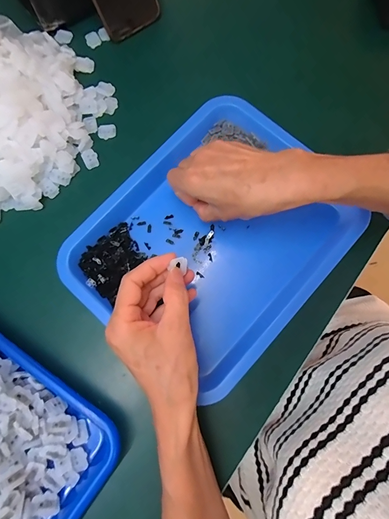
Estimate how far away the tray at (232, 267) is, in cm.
34.2
